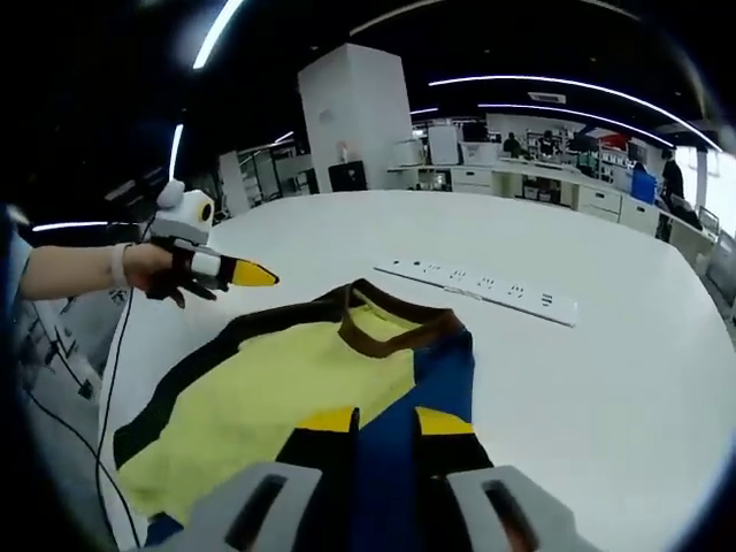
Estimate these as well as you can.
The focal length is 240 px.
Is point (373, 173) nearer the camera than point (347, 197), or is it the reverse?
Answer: point (347, 197)
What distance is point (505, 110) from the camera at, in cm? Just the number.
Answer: 394.3
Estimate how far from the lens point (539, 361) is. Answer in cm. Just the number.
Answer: 18.6
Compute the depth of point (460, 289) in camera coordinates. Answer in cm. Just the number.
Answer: 30.3
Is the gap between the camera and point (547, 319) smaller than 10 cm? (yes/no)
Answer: no
